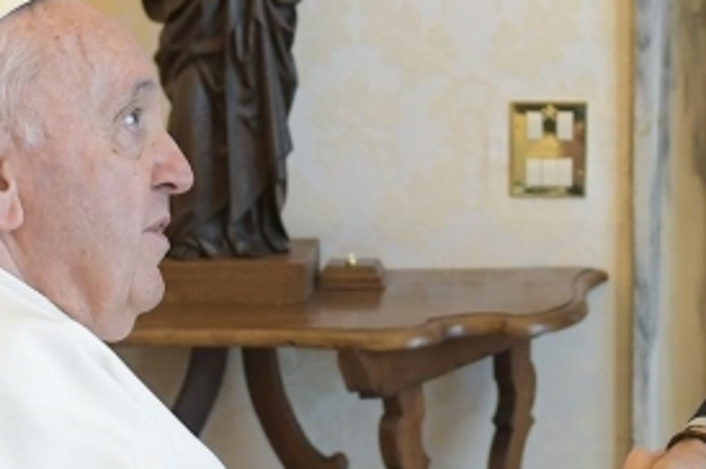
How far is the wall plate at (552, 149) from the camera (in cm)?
362.7
